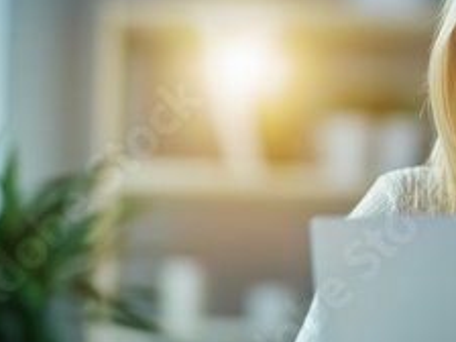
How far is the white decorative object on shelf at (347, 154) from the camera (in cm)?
342.4
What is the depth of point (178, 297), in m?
3.47
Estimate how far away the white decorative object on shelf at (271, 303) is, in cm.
351.2
